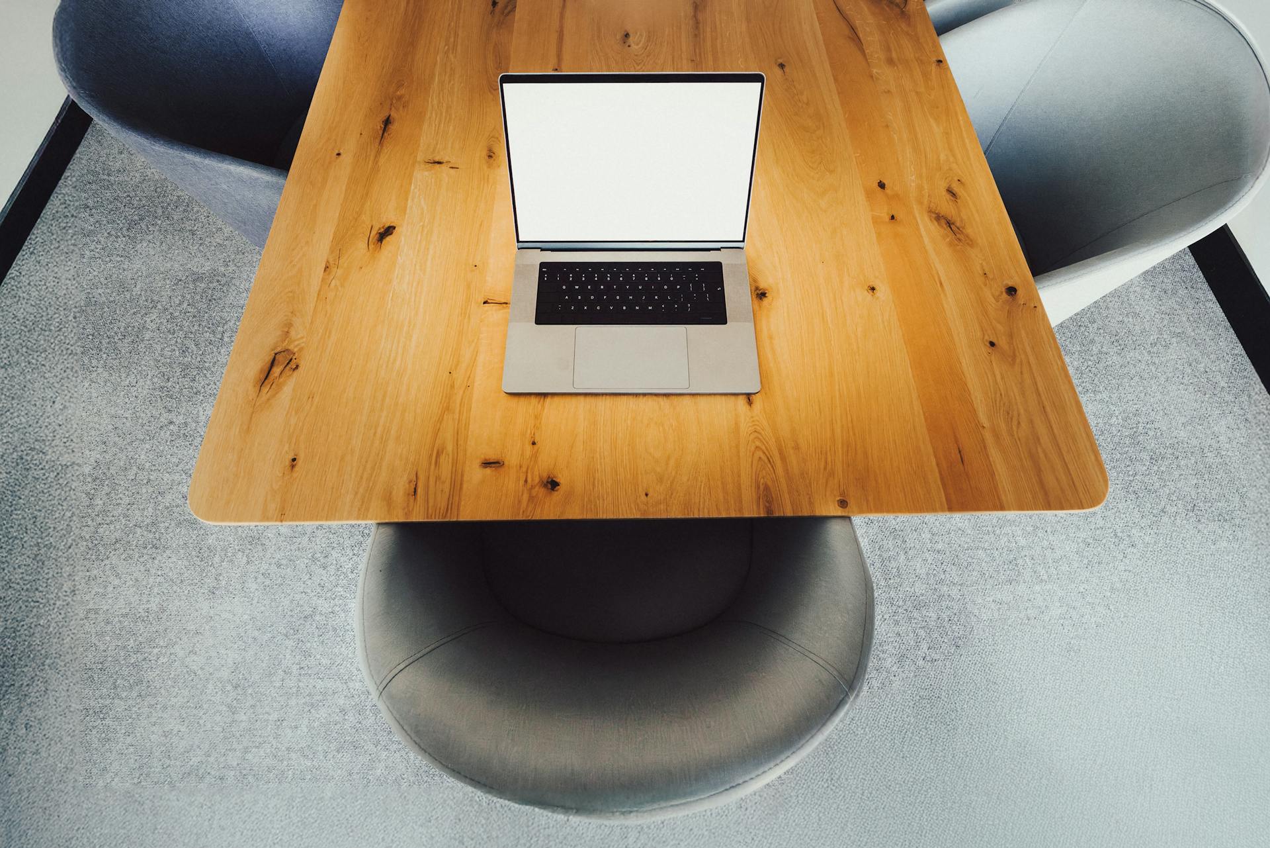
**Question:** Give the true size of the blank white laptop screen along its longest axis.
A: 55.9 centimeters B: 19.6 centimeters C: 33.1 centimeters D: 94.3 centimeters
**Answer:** C: 33.1 centimeters

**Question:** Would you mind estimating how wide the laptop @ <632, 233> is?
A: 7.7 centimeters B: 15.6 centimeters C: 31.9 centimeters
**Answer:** C: 31.9 centimeters

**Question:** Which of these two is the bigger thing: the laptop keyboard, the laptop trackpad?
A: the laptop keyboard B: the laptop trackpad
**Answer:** A: the laptop keyboard

